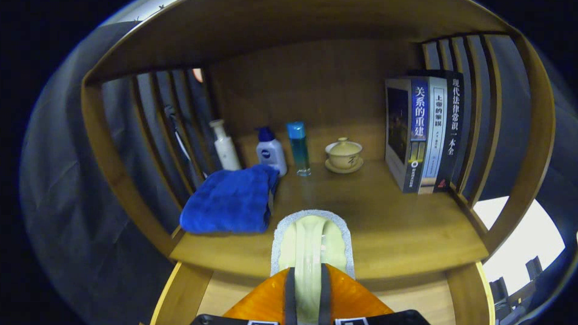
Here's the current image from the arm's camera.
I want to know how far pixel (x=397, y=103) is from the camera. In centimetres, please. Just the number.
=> 34.3
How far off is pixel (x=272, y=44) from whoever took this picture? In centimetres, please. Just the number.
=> 40.1
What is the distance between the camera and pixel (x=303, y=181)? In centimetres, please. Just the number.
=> 47.3
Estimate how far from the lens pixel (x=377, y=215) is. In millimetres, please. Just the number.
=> 309
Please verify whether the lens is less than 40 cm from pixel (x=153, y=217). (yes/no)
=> yes
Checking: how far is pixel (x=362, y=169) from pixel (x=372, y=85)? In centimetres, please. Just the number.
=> 24.7
